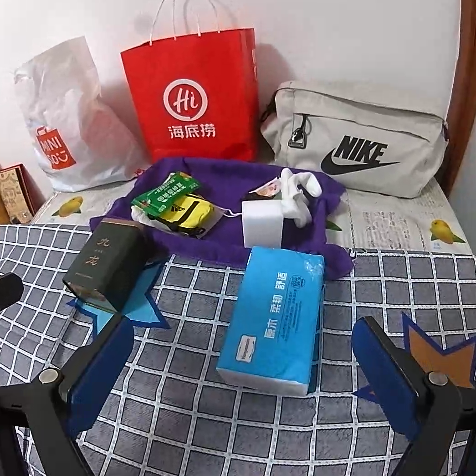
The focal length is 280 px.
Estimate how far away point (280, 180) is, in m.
0.446
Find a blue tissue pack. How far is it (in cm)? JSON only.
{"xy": [266, 352], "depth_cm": 24.4}
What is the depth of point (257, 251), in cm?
33.3
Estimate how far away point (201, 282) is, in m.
0.374
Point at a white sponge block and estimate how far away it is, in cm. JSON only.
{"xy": [261, 216], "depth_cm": 33.8}
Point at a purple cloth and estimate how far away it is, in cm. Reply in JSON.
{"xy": [226, 181], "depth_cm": 52.2}
